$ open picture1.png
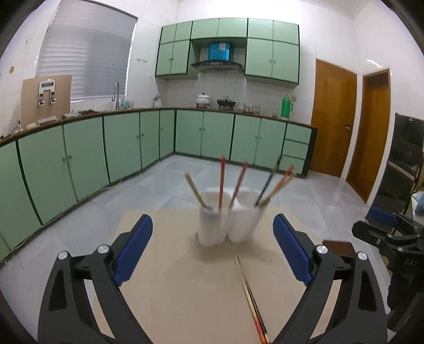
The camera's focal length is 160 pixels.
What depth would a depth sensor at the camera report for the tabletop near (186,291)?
24.3 centimeters
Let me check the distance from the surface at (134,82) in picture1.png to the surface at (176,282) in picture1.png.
258.8 centimeters
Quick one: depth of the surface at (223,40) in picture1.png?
188.8 centimeters
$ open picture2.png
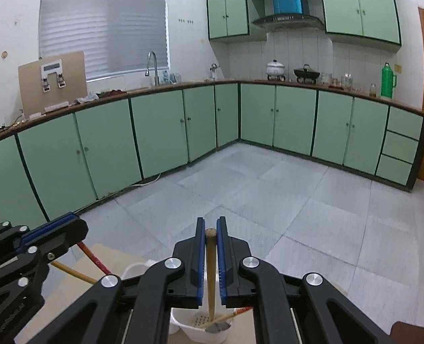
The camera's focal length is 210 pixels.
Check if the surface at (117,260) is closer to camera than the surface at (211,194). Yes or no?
yes
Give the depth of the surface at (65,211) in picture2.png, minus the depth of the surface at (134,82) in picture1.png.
-77.0 centimeters
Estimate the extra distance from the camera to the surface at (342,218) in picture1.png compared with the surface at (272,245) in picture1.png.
89.2 centimeters
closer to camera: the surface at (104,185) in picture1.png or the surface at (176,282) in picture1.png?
the surface at (176,282) in picture1.png
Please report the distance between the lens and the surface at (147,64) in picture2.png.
187.4 centimeters
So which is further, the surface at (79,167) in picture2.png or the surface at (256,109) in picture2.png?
the surface at (256,109) in picture2.png
